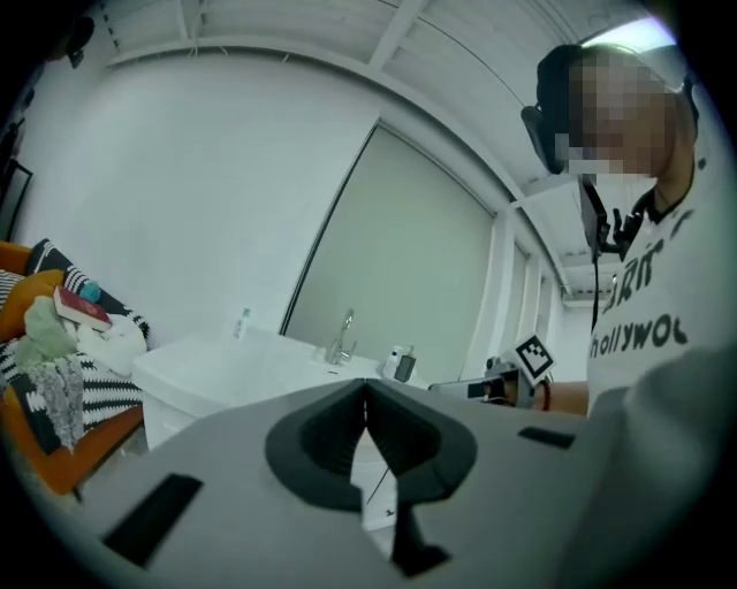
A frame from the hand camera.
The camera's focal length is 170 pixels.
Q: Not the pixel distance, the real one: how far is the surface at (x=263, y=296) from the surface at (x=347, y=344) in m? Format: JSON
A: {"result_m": 0.539}
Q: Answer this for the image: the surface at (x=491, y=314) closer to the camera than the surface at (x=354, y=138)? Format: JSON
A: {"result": false}
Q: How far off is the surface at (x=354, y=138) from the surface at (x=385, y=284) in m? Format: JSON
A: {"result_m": 0.926}
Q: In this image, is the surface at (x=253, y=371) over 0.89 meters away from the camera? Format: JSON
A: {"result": false}
